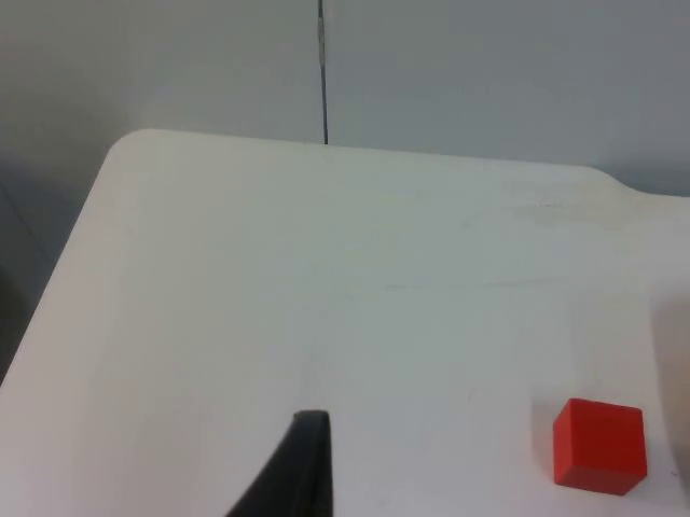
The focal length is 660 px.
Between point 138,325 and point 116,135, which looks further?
point 116,135

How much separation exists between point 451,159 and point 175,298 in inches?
12.17

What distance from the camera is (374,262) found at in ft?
1.953

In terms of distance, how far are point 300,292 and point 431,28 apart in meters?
0.249

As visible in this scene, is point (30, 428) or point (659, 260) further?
point (659, 260)

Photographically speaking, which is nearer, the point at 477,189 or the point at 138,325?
the point at 138,325

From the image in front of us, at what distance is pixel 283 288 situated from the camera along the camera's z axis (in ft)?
1.887

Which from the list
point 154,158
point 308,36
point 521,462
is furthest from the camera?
point 154,158

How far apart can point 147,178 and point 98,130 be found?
100 mm

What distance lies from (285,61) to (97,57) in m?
0.177

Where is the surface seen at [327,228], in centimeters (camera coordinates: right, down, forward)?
(-2.1, -3.9, 61.8)

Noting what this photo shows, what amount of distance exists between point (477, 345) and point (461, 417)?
0.220ft

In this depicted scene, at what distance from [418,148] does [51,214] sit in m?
0.469

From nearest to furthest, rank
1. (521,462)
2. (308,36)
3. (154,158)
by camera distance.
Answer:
(521,462) < (308,36) < (154,158)

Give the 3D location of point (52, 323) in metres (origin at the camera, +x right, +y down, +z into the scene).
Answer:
(-0.244, 0.044, 0.547)

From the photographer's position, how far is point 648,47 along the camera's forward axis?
553 millimetres

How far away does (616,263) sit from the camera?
0.603 metres

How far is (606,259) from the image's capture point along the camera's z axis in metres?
0.606

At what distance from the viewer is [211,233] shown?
2.005 feet

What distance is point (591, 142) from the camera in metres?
0.649

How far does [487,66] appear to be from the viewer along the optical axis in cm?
58.5

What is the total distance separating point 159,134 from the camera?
690 mm

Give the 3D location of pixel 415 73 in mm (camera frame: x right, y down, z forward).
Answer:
(60, -177, 598)
